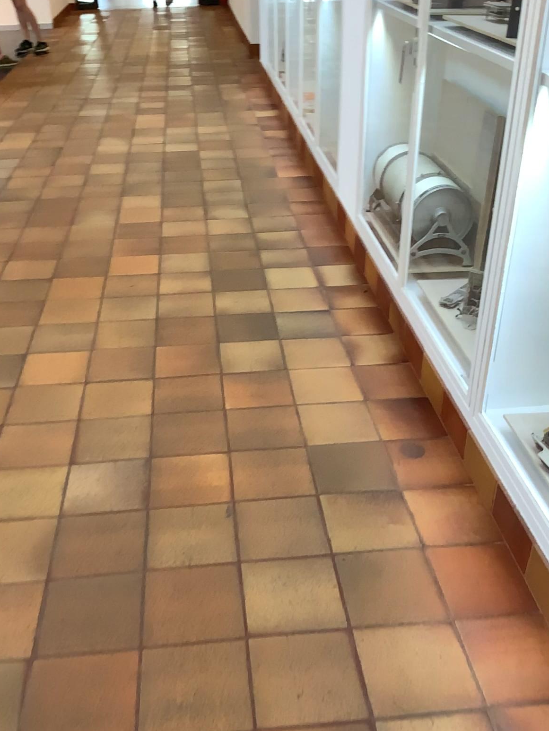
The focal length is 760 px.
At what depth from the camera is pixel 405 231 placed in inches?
127

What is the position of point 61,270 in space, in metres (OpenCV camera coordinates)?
(-1.05, -0.47, 3.73)

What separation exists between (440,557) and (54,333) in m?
1.88

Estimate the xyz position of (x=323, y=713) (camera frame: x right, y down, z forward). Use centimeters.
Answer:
(11, 76, 163)

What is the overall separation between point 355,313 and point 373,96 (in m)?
1.08

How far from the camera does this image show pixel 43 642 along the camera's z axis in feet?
5.90

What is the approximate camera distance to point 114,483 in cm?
232

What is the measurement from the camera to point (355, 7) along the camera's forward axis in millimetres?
3678

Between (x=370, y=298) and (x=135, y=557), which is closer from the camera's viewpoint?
(x=135, y=557)

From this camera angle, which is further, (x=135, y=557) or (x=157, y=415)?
(x=157, y=415)

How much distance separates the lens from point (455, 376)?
8.06 feet

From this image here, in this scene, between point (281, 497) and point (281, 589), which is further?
point (281, 497)

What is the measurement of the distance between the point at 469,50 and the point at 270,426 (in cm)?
133

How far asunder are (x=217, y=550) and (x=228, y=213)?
2721 millimetres

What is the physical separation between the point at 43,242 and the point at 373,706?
10.3 ft

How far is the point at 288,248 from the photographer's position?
3.94 metres

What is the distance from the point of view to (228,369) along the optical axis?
2894 millimetres

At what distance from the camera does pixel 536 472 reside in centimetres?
202

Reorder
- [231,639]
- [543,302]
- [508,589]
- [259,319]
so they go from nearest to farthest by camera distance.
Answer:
[231,639], [508,589], [543,302], [259,319]

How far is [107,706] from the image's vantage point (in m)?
1.65

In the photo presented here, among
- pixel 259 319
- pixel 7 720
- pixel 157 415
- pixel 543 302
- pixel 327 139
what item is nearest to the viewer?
pixel 7 720

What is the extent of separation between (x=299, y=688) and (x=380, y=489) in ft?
2.41

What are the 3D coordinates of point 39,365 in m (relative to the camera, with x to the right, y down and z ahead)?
(-0.91, 0.00, 2.93)
